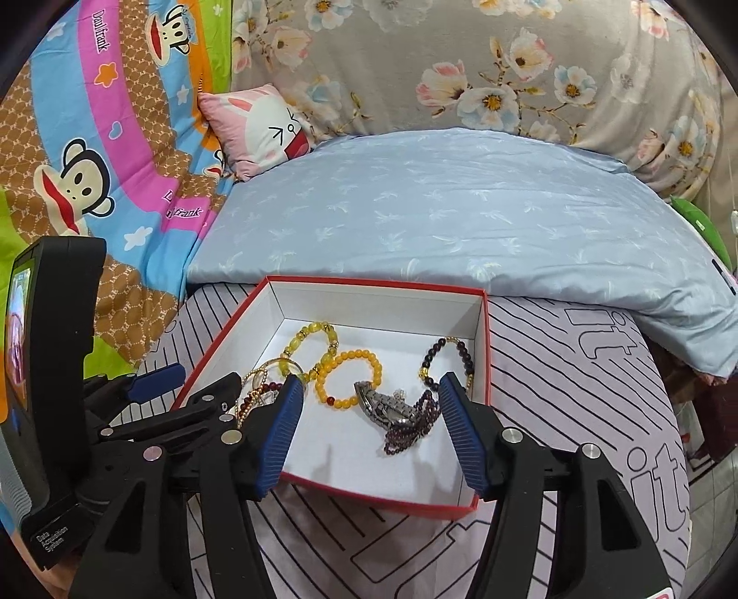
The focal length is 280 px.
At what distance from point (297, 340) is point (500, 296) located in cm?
23.9

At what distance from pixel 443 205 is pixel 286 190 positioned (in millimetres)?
357

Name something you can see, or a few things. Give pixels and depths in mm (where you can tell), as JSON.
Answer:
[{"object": "yellow bead bracelet", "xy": [314, 343]}, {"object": "silver watch", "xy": [383, 408], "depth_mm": 221}, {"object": "orange bead bracelet", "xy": [351, 378]}, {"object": "purple bead strand", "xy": [411, 429]}, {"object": "floral quilt", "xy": [508, 69]}, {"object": "dark bead bracelet", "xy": [445, 362]}]

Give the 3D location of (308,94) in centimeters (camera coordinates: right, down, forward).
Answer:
(-22.9, -79.3, 81.3)

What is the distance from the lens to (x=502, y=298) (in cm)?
31.4

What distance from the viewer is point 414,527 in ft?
0.523

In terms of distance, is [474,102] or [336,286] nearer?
[336,286]

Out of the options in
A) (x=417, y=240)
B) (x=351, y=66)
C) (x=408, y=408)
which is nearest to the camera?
(x=408, y=408)

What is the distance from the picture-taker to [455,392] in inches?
4.03

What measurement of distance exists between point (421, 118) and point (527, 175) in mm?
494

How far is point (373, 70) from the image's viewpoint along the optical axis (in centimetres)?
71.5

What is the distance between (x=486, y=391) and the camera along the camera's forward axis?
16.9 centimetres

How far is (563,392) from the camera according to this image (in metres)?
0.214

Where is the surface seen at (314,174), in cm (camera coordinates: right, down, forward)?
(-14.3, -34.5, 66.2)

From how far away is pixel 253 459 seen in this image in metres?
0.068

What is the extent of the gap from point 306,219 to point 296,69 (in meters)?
0.780

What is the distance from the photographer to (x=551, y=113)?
665mm

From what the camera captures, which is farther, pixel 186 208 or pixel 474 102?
pixel 474 102
